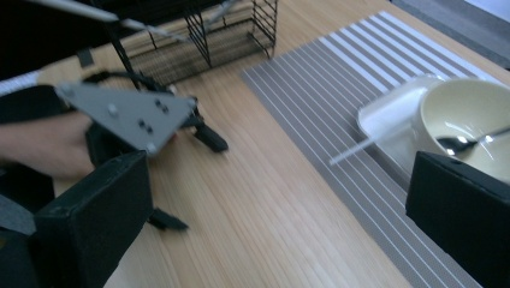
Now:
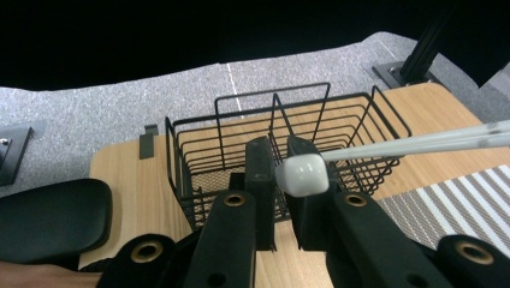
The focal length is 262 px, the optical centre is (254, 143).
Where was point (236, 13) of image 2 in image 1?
out of view
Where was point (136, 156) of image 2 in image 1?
[78, 67]
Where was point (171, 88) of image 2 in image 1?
hidden
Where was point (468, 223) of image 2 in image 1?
[357, 50]
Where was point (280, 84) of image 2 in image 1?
hidden
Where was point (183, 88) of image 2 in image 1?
hidden
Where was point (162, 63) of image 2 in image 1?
[94, 35]
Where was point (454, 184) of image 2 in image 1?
[346, 29]
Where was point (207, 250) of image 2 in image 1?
on the gripper
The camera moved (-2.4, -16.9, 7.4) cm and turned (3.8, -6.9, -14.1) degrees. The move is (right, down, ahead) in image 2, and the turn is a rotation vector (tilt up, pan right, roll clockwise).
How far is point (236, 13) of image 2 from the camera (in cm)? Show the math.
In image 1: out of view, so can't triangulate
Depth by eye ≈ 103.1 cm
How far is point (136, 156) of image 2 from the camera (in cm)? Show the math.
In image 1: (78, 67)
Lens distortion: small
Corrected for the turn = (78, 67) rotated by (-3.8, 6.9, 14.1) degrees = (142, 56)
Disparity in y = 56 − 156 = -100 px
Pixels from centre = 56 − 143 = -87 px
Depth = (focal length × move down − pixels from centre × move ahead) / disparity = (262 × (-16.9) − (-87) × 7.4) / (-100) = (-4427.8 − (-643.8)) / (-100) = -3784 / (-100) = 37.8 cm
